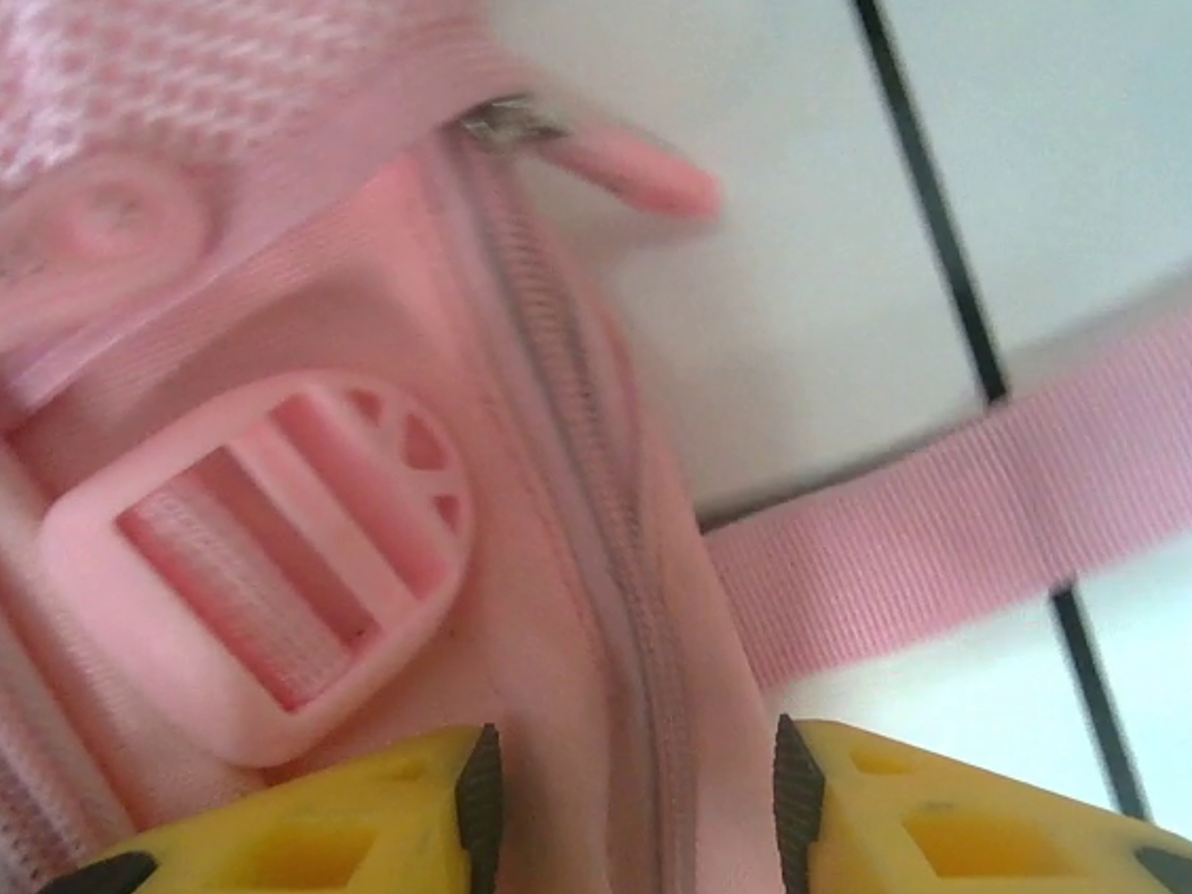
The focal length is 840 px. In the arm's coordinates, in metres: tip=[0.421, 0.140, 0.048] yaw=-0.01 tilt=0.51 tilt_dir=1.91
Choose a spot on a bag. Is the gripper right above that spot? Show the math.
Bag: pixel (311, 478)
Spot straight below the gripper: (649, 745)
Error right in the image ≈ -0.034 m
Error up in the image ≈ 0.033 m
Image right, in the arm's axes = (cos(yaw), sin(yaw)) = (cos(-0.01), sin(-0.01)) = (1.000, -0.010)
Image up, in the arm's axes = (-sin(yaw), cos(yaw)) = (0.010, 1.000)
Move = error right · image right + error up · image up = -0.034 · (1.000, -0.010) + 0.033 · (0.010, 1.000) = (-0.034, 0.033) m
Goal = tip + move = (0.421, 0.140) + (-0.034, 0.033) = (0.387, 0.173) m
Length of the move = √((-0.034)² + 0.033²) = 0.047 m
Lined up (within 0.02 m)? 0.047 ≥ 0.02, so no
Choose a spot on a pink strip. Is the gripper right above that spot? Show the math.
Pink strip: pixel (1100, 463)
Spot straight below the gripper: (649, 745)
Error right in the image ≈ 0.060 m
Error up in the image ≈ 0.033 m
Image right, in the arm's axes = (cos(yaw), sin(yaw)) = (cos(-0.01), sin(-0.01)) = (1.000, -0.010)
Image up, in the arm's axes = (-sin(yaw), cos(yaw)) = (0.010, 1.000)
Move = error right · image right + error up · image up = 0.060 · (1.000, -0.010) + 0.033 · (0.010, 1.000) = (0.060, 0.032) m
Goal = tip + move = (0.421, 0.140) + (0.060, 0.032) = (0.481, 0.172) m
Length of the move = √(0.060² + 0.032²) = 0.068 m
Lined up (within 0.02 m)? 0.068 ≥ 0.02, so no
